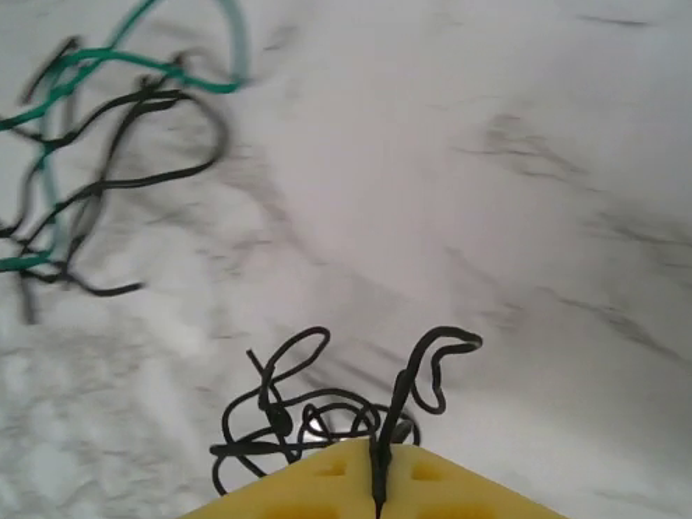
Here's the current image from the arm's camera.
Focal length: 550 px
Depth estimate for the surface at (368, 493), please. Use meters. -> 0.072
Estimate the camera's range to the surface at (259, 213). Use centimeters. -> 18.7
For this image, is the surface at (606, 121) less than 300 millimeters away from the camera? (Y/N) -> Y
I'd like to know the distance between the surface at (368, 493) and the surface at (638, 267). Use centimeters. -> 9.3
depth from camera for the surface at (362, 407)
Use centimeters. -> 16.4
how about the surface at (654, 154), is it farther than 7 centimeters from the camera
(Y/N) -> Y
